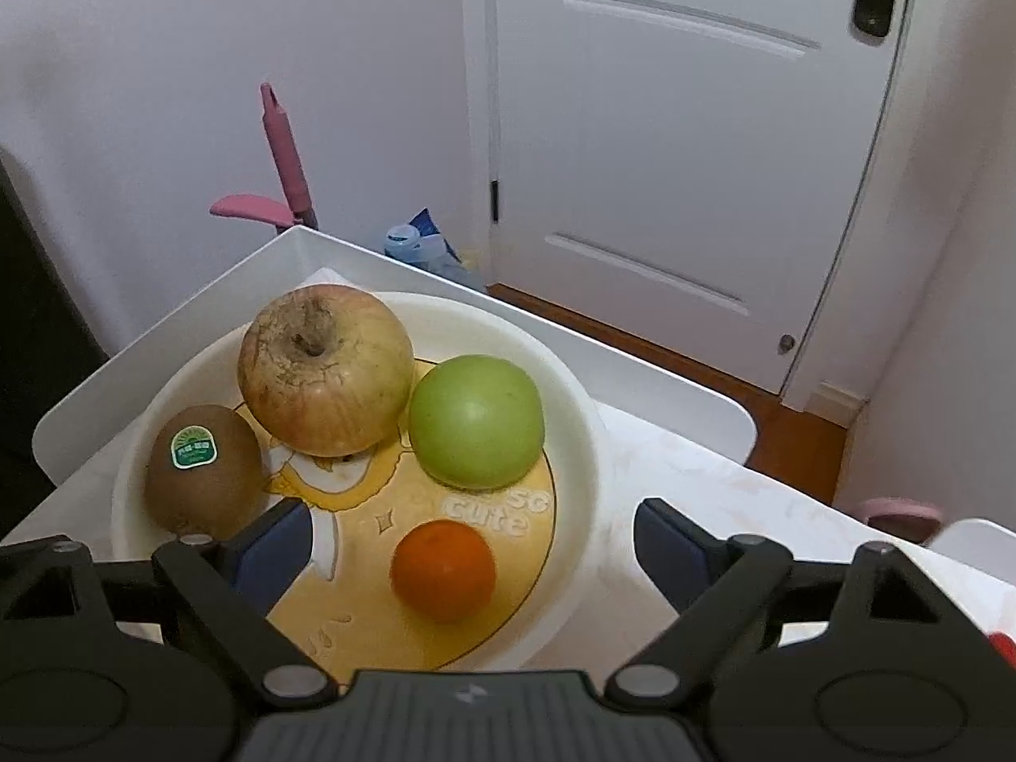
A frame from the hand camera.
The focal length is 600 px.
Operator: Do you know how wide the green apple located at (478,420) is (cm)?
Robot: Around 5.2 cm.
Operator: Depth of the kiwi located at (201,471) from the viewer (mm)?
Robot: Around 208 mm.
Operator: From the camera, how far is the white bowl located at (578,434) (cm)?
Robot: Around 23.4 cm.
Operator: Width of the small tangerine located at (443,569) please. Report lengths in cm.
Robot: Around 3.5 cm.
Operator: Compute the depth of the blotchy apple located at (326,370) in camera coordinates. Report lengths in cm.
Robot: Around 21.8 cm.
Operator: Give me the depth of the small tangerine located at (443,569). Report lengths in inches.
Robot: Around 7.5 in.
